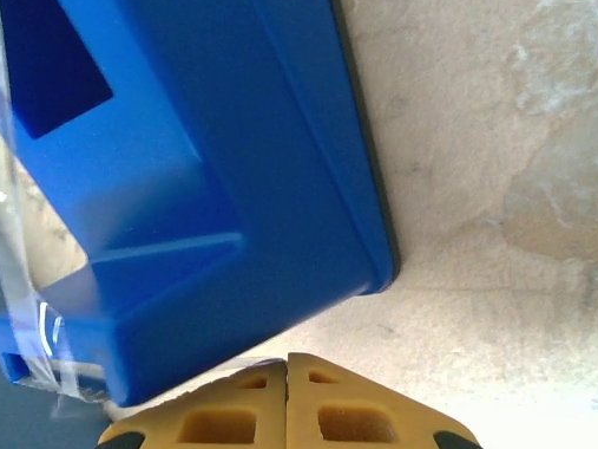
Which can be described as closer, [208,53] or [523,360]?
[208,53]

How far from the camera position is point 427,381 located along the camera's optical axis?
113 millimetres

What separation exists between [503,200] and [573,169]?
1.3 centimetres

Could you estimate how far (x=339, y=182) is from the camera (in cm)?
9.1

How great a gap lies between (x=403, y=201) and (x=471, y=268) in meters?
0.02

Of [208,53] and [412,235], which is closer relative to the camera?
[208,53]

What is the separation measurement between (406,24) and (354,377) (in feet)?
0.23

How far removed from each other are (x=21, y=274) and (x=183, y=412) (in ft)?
0.11

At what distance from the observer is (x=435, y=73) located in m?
0.09

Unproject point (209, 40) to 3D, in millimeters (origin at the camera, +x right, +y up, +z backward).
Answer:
(-14, 28, -70)

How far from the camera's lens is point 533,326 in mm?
96

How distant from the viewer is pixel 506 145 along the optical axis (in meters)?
0.09

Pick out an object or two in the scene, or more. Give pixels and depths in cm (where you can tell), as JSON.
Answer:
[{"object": "clear tape strip", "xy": [1, 167]}, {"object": "blue tape dispenser", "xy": [185, 131], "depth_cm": 6.8}]

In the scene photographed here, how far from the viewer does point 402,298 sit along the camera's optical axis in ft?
0.36

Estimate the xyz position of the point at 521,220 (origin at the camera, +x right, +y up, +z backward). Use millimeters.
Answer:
(44, 1, -92)

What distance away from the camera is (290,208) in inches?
3.19

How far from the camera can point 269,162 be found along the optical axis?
7.8 centimetres

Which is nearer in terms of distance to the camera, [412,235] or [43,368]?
[43,368]
